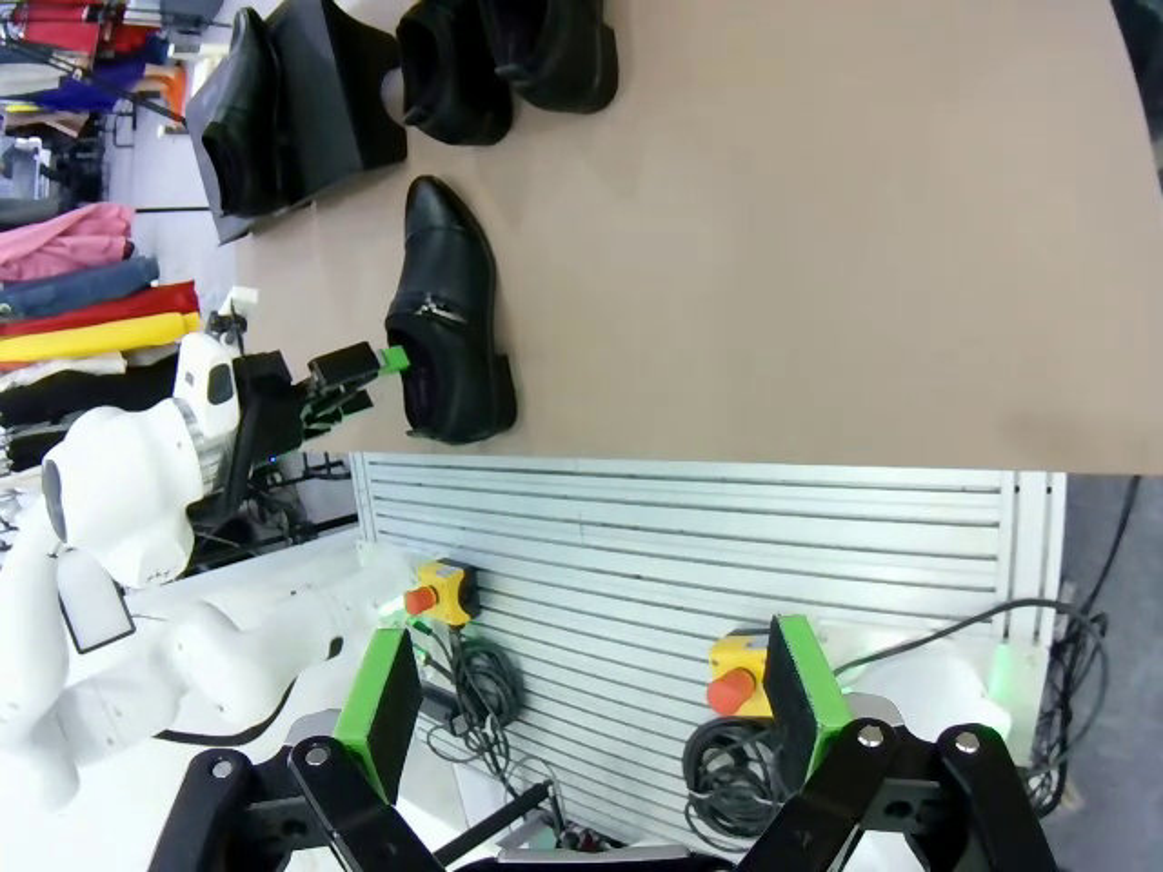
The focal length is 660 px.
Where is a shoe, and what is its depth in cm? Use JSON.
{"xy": [458, 382], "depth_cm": 58.1}
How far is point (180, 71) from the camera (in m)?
3.367
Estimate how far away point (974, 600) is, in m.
0.507
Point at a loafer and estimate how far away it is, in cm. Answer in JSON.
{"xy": [458, 100], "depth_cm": 50.6}
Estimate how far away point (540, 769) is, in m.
0.954
